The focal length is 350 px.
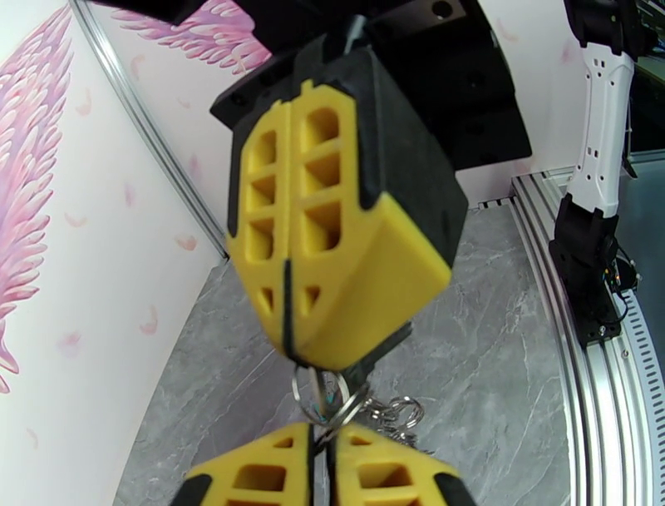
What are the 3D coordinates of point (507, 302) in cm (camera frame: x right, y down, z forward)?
(26.1, 6.0, 44.8)

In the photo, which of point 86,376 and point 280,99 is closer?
point 280,99

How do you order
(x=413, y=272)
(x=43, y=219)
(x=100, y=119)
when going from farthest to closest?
(x=100, y=119), (x=43, y=219), (x=413, y=272)

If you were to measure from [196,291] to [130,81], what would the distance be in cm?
55.0

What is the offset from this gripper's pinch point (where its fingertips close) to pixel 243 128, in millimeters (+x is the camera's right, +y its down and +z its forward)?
(-27, -88, 8)

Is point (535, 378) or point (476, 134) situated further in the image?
point (535, 378)

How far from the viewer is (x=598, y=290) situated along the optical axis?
14.07 inches

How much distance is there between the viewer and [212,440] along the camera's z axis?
0.474 m

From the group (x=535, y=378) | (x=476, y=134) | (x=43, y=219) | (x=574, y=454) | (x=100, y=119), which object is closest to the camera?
(x=476, y=134)

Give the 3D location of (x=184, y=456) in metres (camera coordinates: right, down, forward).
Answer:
(-0.231, 0.320, 0.465)

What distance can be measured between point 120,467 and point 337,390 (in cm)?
65.7

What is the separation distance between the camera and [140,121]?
0.692m

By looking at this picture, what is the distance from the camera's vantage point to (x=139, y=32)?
55.7 centimetres

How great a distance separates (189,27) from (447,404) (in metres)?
0.804

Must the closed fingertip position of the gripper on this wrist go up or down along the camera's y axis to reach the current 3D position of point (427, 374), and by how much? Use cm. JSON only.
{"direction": "down", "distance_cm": 10.1}

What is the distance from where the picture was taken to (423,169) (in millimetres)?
77

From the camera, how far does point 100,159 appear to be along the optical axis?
23.73 inches

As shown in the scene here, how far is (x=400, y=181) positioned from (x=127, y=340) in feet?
2.287

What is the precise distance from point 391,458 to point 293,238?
0.180 ft

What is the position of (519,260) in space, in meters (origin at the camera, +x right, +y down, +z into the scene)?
(0.307, 0.001, 0.490)

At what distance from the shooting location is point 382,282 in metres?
0.068

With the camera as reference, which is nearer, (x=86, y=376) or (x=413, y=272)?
(x=413, y=272)

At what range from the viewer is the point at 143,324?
648mm

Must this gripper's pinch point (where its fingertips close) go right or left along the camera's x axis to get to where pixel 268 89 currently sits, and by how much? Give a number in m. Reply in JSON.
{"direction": "left", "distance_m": 0.020}

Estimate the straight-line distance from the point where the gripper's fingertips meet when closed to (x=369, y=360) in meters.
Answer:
0.023

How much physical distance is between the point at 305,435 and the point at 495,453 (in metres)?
0.347

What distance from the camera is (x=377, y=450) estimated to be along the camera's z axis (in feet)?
0.235
